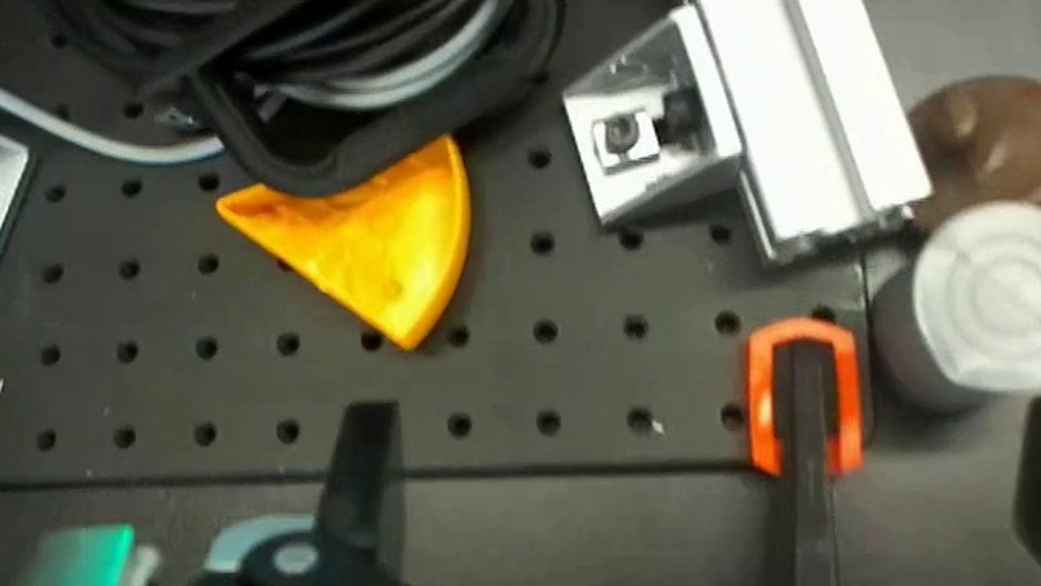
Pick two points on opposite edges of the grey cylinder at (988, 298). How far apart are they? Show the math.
True span: about 4.3 cm
Opposite edges: (969, 209), (1010, 395)
Span in pixels = sqrt((1010 - 969)^2 + (395 - 209)^2) = 190 px
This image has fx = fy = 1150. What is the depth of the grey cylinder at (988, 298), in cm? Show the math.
Depth = focal length * true span / span in pixels = 1150 * 4.3 / 190 = 26.0 cm
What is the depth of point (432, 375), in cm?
32.6
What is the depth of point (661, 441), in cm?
31.1
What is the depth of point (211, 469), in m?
0.333
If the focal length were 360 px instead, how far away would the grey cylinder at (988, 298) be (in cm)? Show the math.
Depth = focal length * true span / span in pixels = 360 * 4.3 / 190 = 8.1 cm
